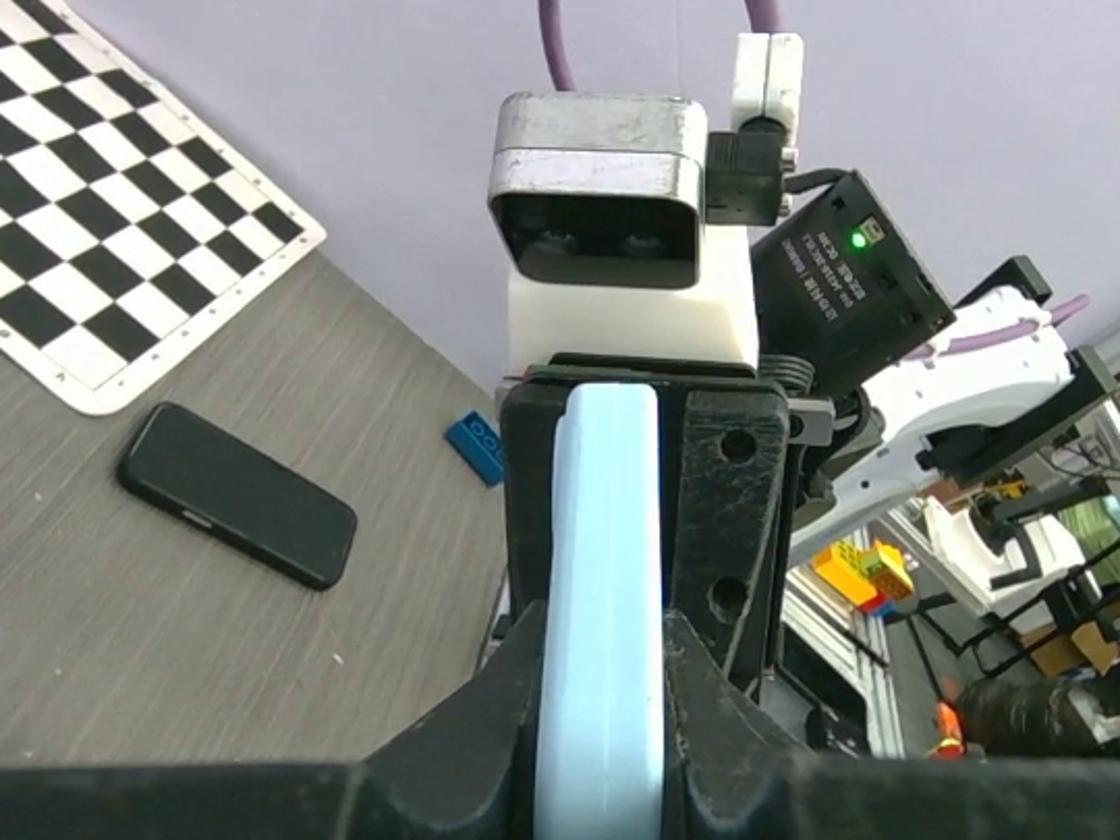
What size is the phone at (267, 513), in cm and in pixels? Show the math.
Real size ≈ 15.1 cm
Edge pixels: (135, 437), (347, 559)
Apparent size = √((347 − 135)² + (559 − 437)²) = 245 px
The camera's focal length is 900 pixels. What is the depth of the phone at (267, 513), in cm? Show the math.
Distance = focal length × real size ÷ apparent size = 900 × 15.1 ÷ 245 = 55.5 cm
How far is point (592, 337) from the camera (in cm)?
22.3
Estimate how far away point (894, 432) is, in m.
0.39
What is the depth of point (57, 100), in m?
0.66
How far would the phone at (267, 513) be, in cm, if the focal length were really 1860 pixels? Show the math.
Distance = focal length × real size ÷ apparent size = 1860 × 15.1 ÷ 245 = 114.6 cm
